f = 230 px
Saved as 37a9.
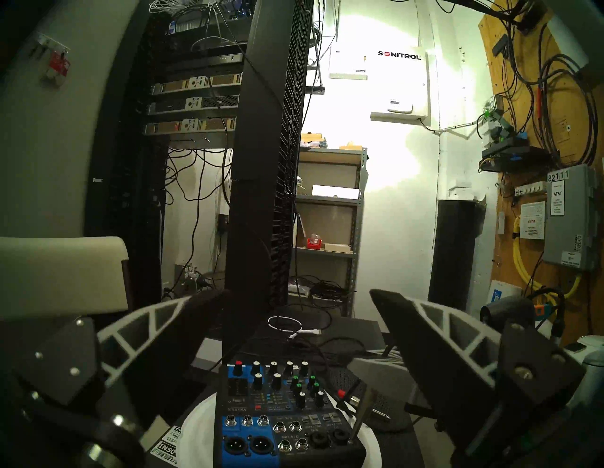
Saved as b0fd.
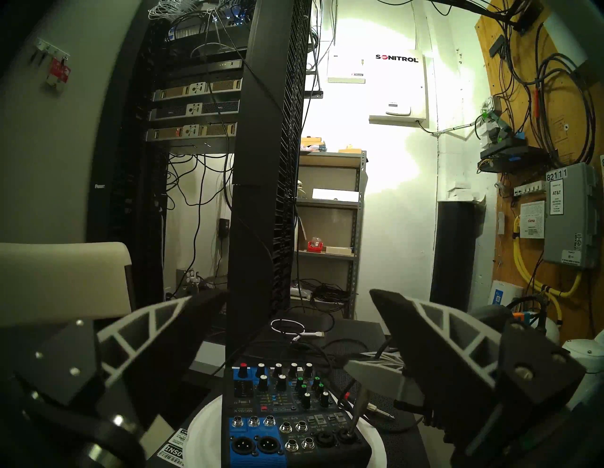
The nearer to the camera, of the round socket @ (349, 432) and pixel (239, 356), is the round socket @ (349, 432).
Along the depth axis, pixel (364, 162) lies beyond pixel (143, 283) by 63 centimetres.
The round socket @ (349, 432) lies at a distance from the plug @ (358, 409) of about 4 centimetres.
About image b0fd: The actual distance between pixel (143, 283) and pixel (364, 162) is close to 151 centimetres.
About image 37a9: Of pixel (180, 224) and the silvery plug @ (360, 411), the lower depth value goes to the silvery plug @ (360, 411).
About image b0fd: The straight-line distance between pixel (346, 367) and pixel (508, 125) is 155 centimetres.
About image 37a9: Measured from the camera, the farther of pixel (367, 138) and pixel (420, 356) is pixel (367, 138).
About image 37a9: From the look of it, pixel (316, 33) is 129 centimetres from the camera.
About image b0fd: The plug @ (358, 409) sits 21 centimetres from the camera.
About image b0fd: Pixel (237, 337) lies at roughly 68 centimetres from the camera.
